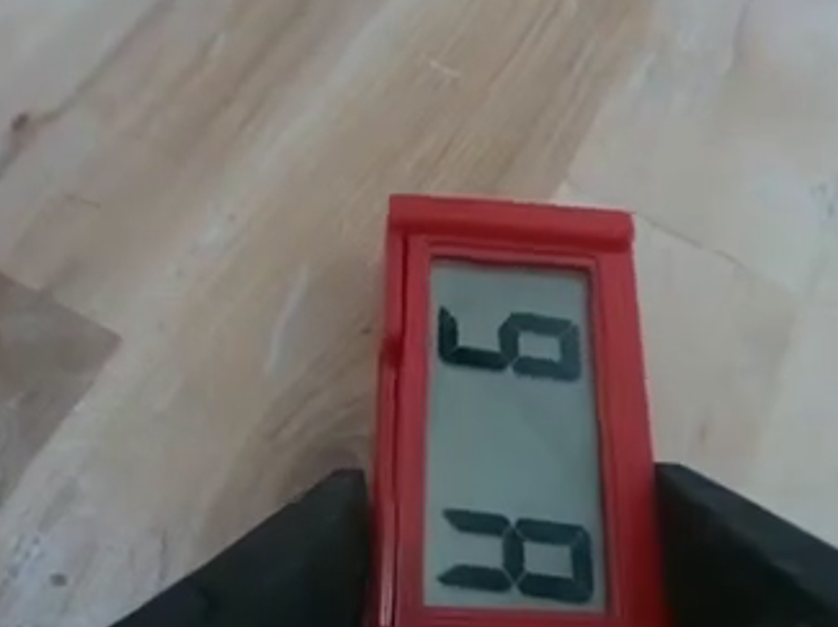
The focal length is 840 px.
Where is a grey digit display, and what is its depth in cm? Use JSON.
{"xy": [522, 473], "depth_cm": 9.8}
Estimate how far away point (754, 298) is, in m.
0.126
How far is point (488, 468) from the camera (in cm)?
9.8
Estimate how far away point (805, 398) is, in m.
0.120
